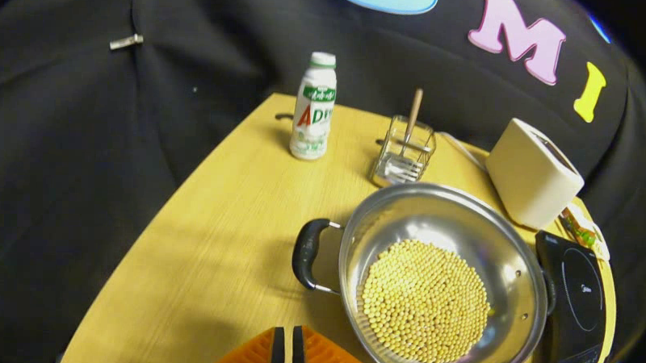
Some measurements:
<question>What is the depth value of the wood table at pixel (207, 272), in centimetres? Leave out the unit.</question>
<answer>23.7</answer>
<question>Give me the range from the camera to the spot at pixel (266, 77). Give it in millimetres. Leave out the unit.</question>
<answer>691</answer>
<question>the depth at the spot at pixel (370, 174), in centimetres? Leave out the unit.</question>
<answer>44.2</answer>
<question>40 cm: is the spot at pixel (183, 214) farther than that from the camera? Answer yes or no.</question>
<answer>no</answer>
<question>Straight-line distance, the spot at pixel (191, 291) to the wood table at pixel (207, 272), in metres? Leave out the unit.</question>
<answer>0.031</answer>
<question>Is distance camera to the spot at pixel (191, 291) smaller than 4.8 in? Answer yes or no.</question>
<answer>no</answer>
